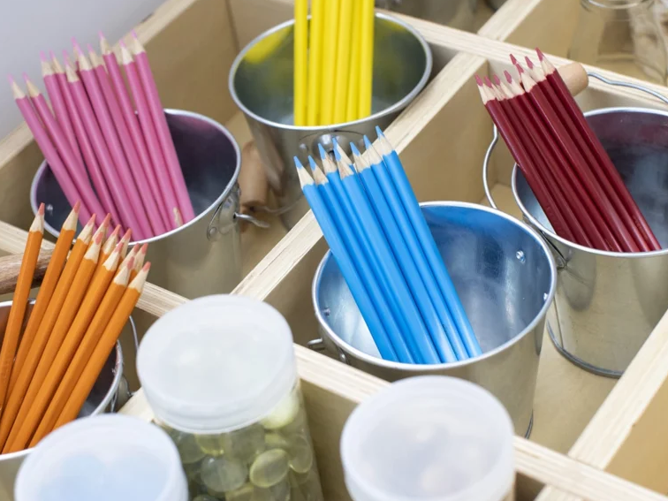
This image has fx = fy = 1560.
Question: For this image, determine the depth of the orange colored pencil at pixel (11, 334). In millimeters, please. A rough figure will do.
Answer: 819

Question: How far does the camera sit from the bundle of pencils at pixel (62, 331), in millimeters? A rough figure will do.
Answer: 805

Question: Depth of the blue colored pencil at pixel (426, 242) from the viewer, in millimeters? A rough figure will do.
Answer: 832

Question: Compute the depth of the red colored pencil at pixel (599, 153) in camera coordinates. In millimeters, please. A rough figure will do.
Answer: 871

Question: what is distance of the point at (393, 332) to the camera
In millimeters, please. A rough figure will do.
Answer: 827

Question: Distance of the point at (557, 122) from the lens, in millimeters? A rough figure will do.
Answer: 865

